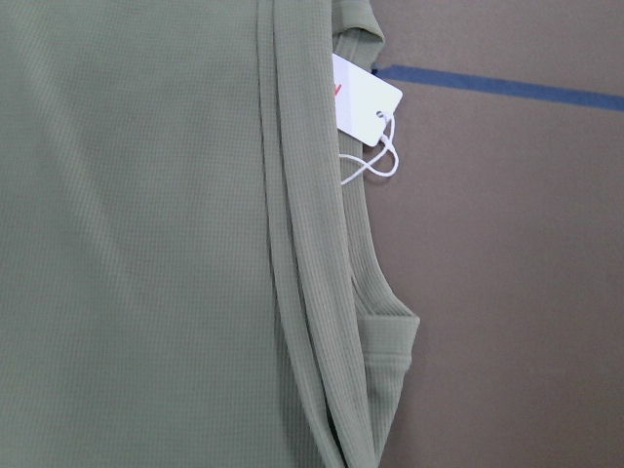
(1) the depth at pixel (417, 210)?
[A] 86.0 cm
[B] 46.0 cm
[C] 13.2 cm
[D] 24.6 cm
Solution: D
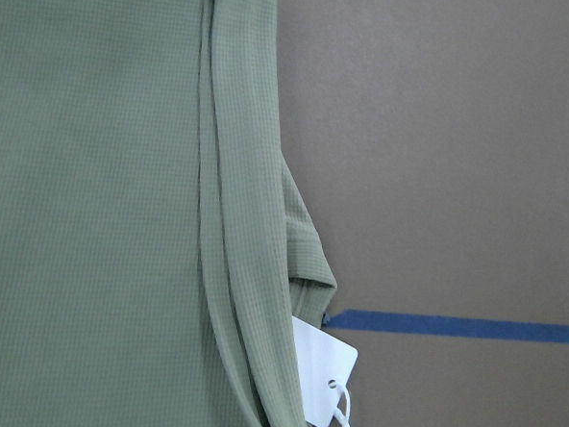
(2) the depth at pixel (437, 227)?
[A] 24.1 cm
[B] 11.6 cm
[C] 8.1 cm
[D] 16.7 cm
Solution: A
